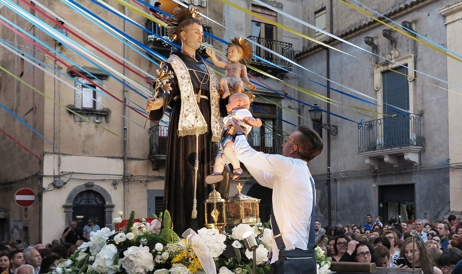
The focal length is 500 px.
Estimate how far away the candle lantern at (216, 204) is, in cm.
394.9
